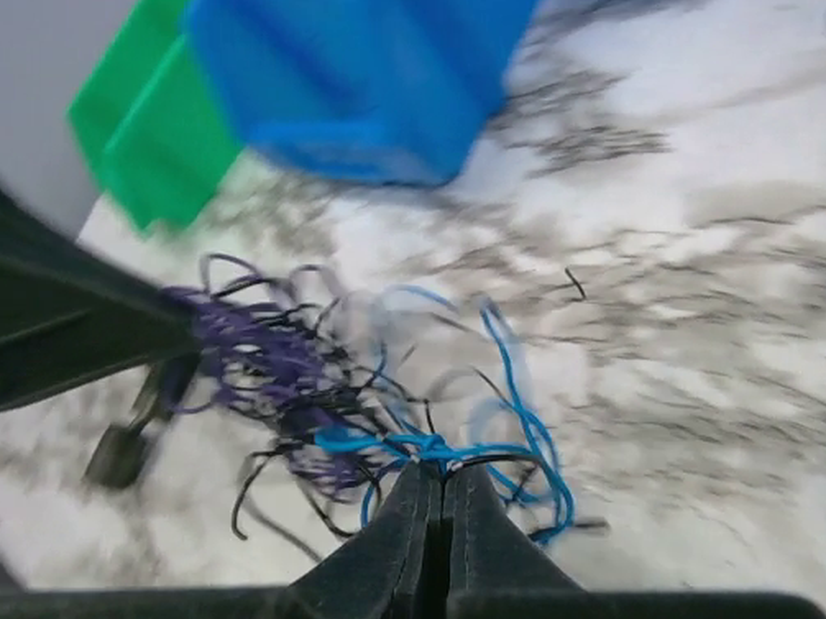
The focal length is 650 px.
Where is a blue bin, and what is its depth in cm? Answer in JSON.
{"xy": [376, 89], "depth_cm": 29.6}
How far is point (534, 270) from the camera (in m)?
0.318
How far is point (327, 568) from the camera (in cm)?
8.5
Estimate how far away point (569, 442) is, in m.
0.278
